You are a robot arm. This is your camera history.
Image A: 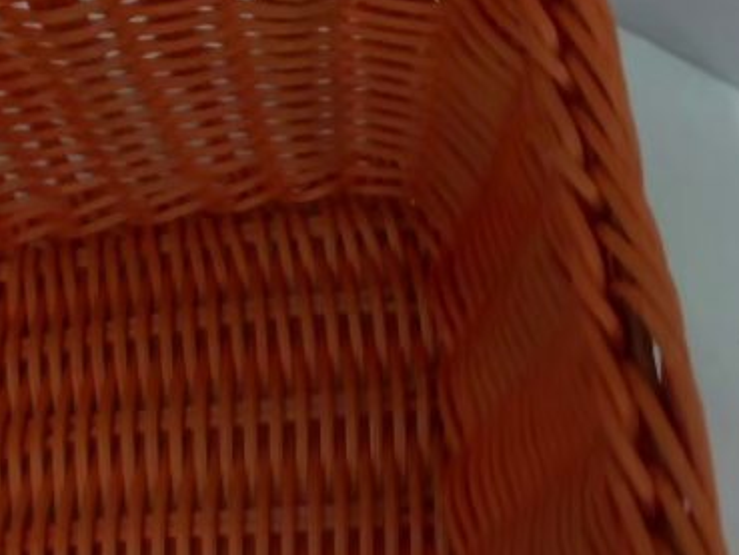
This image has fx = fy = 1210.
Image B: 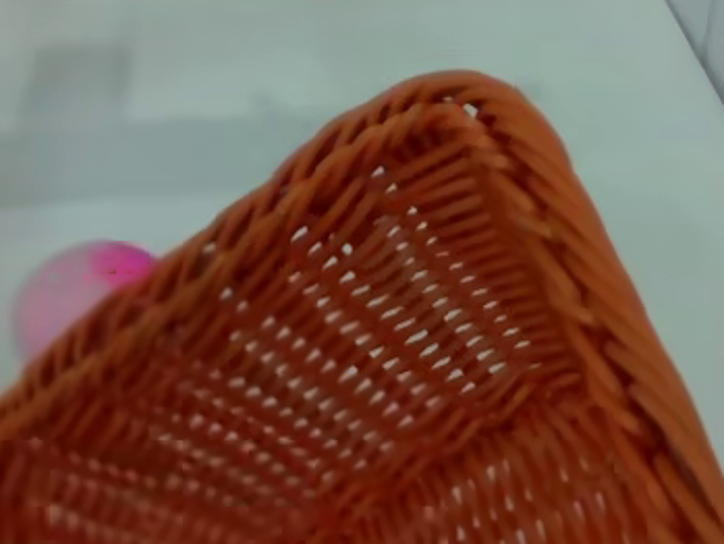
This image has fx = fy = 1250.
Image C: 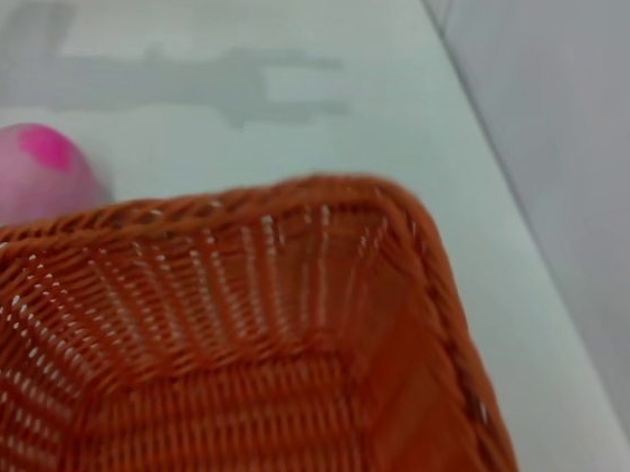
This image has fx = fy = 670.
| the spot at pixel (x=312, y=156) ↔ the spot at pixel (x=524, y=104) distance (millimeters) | 134 |
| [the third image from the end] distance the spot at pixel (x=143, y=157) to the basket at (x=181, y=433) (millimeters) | 65 |
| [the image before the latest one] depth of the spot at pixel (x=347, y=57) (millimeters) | 625 |
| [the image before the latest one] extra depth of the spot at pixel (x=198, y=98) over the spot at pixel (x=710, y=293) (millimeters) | 111 |
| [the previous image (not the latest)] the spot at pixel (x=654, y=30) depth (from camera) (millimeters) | 630 |
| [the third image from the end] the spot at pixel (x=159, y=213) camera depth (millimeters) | 301 |
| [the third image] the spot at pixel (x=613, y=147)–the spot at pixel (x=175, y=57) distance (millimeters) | 311 |
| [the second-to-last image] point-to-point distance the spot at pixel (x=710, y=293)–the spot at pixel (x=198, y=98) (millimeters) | 261 |
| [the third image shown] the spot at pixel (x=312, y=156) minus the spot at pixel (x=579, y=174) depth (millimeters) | 92 |
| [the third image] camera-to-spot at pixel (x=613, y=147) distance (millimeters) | 319 |
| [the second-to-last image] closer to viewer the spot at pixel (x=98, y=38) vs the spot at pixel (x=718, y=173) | spot at pixel (x=718, y=173) |
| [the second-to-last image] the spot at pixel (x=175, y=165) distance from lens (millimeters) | 571 |
